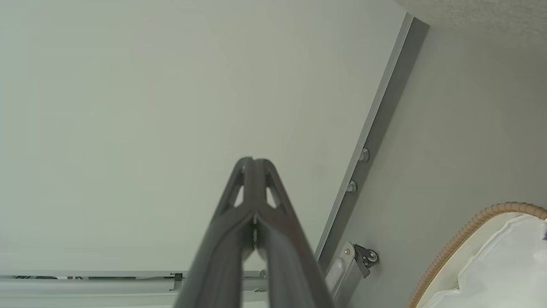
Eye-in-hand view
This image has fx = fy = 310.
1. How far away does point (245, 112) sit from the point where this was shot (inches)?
Estimated at 27.1 in.
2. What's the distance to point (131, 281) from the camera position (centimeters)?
Depth: 81.5 cm.
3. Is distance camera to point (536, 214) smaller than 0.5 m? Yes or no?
yes
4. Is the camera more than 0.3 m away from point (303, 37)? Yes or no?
yes
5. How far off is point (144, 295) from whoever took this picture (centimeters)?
Around 78.7 cm.
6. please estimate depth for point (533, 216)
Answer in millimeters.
I'd say 336 mm.
